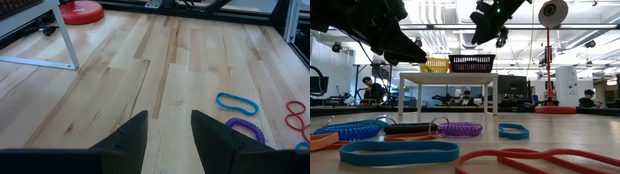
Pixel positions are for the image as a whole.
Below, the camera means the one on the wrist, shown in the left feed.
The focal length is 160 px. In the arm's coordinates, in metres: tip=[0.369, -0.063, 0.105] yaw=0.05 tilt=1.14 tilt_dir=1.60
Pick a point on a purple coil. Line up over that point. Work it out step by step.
Purple coil: at (248, 126)
Spot straight below the gripper: (160, 172)
Error right in the image ≈ 0.139 m
Error up in the image ≈ 0.067 m
Image right, in the arm's axes = (cos(yaw), sin(yaw)) = (cos(0.05), sin(0.05)) = (0.999, 0.050)
Image up, in the arm's axes = (-sin(yaw), cos(yaw)) = (-0.050, 0.999)
Move = error right × image right + error up × image up = 0.139 × (0.999, 0.050) + 0.067 × (-0.050, 0.999) = (0.136, 0.074) m
Goal = tip + move = (0.369, -0.063) + (0.136, 0.074) = (0.505, 0.011) m
Length of the move = √(0.136² + 0.074²) = 0.155 m
Lined up to begin with (within 0.02 m)? 0.155 ≥ 0.02, so no
